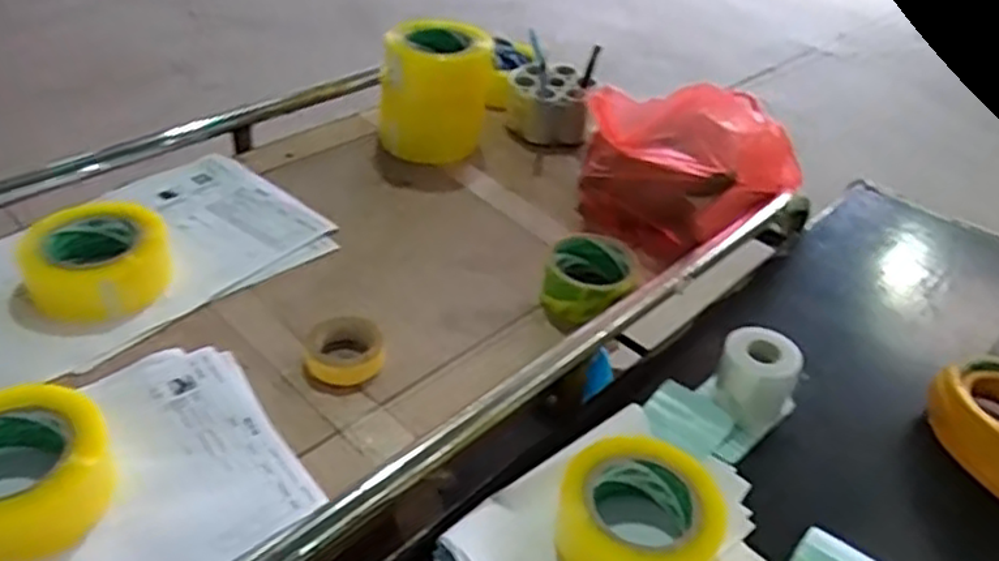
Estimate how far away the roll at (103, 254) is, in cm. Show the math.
Edge pixels: (15, 261), (173, 261)
Actual size ≈ 15.2 cm
Size in the image = 173 − 15 = 158 px
Focal length ≈ 800 px
Distance from the camera = focal length × actual size ÷ size in the image = 800 × 15.2 ÷ 158 = 77.0 cm
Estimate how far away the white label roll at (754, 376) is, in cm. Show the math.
Edge pixels: (756, 326), (756, 425)
Actual size ≈ 9.3 cm
Size in the image = 425 − 326 = 99 px
Distance from the camera = focal length × actual size ÷ size in the image = 800 × 9.3 ÷ 99 = 75.2 cm
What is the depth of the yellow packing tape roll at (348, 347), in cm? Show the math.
Edge pixels: (302, 355), (385, 355)
Actual size ≈ 7.5 cm
Size in the image = 385 − 302 = 83 px
Distance from the camera = focal length × actual size ÷ size in the image = 800 × 7.5 ÷ 83 = 72.3 cm
